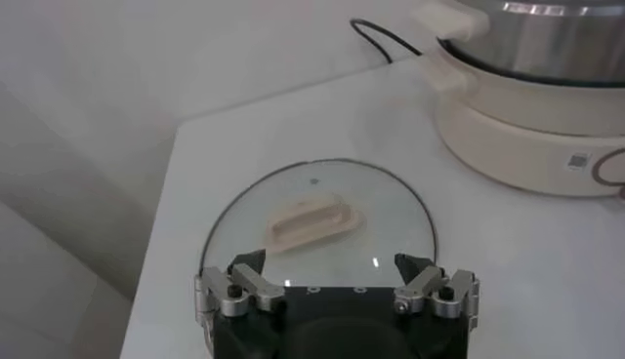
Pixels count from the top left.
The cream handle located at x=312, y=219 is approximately 45 mm in width.
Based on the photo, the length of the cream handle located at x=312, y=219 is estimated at 101 mm.
